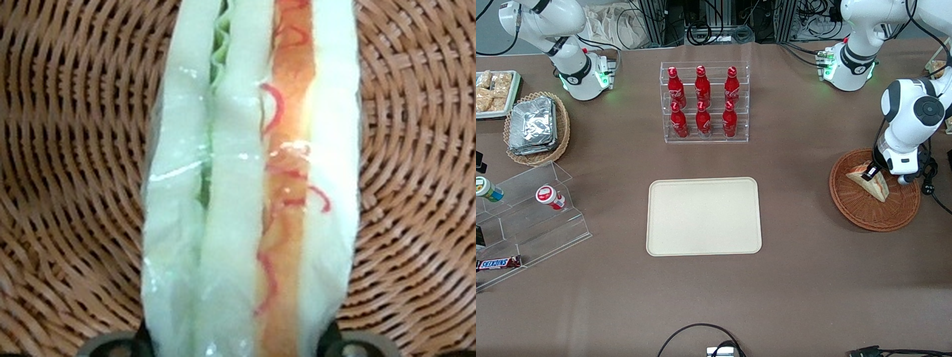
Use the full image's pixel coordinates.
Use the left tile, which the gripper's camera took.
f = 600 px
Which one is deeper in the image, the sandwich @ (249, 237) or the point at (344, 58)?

the point at (344, 58)

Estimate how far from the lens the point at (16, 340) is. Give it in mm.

219 mm

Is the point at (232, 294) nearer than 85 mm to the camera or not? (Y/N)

N

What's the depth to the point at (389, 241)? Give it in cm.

21.6 cm

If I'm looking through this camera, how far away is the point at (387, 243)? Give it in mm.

216 mm

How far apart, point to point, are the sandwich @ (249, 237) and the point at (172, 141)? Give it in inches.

1.2 in

